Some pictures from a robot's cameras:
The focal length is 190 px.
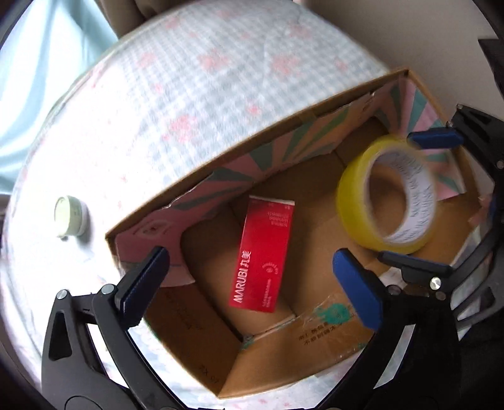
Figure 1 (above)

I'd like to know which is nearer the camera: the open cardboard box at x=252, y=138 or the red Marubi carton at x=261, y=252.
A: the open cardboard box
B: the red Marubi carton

A

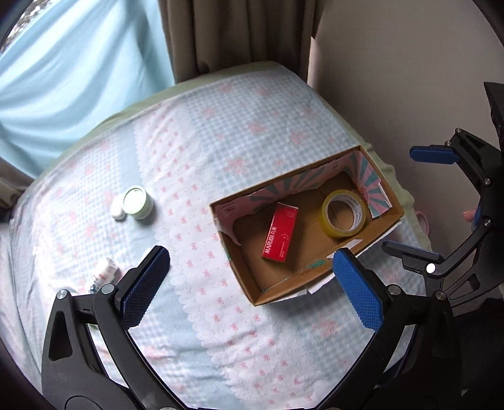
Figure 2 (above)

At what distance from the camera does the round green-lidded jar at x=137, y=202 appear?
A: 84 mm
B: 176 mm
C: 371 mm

C

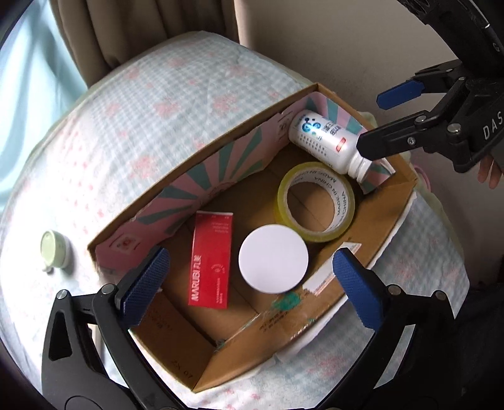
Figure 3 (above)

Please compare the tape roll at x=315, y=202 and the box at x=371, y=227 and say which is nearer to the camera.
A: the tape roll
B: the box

B

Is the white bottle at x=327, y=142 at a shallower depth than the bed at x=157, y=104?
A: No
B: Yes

B

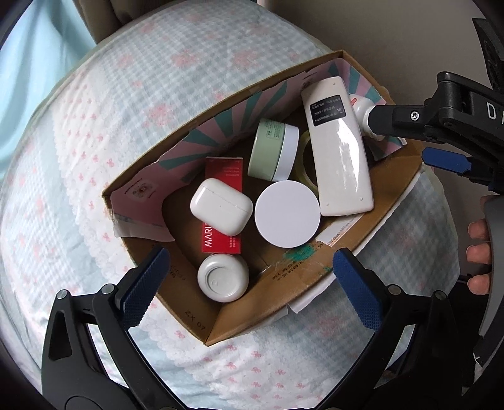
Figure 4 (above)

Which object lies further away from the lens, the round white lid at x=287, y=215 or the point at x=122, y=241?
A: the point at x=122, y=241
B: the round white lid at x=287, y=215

B

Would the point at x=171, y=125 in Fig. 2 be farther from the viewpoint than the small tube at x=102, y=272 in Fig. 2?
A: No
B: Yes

B

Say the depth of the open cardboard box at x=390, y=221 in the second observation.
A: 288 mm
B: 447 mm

A

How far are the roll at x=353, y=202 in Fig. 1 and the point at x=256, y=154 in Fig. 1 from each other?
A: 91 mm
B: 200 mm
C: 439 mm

A

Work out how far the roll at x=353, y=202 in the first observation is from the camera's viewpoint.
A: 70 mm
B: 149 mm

B

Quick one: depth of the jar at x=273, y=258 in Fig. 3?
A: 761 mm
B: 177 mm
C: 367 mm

B

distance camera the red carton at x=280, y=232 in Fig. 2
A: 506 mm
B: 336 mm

B

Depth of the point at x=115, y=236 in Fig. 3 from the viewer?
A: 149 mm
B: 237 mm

A

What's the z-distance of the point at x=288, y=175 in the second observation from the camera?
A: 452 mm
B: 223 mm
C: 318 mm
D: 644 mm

C

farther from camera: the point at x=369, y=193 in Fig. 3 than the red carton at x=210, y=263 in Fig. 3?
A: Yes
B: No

A

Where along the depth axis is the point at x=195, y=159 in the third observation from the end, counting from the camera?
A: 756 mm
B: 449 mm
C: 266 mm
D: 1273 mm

B

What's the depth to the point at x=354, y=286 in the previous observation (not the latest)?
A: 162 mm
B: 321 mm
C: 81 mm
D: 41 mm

C

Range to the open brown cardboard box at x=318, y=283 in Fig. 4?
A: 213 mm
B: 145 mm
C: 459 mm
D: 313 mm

B

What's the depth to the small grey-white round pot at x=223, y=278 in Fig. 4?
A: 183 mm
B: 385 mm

A

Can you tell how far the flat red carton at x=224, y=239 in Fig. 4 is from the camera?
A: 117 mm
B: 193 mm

B

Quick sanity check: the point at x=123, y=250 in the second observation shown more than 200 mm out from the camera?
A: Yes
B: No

A

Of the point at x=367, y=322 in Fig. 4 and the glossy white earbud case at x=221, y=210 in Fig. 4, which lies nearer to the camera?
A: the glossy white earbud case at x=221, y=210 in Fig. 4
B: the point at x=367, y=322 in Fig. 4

B

